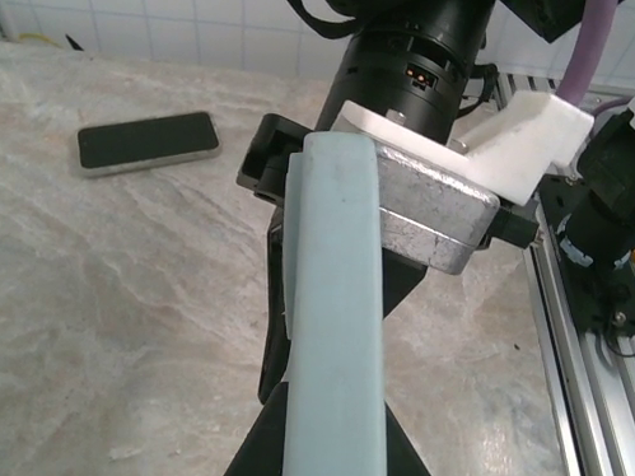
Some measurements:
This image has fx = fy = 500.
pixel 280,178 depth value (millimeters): 179
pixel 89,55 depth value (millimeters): 659
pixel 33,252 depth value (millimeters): 455
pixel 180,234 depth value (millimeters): 481
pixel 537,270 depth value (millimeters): 489
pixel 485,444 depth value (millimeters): 376
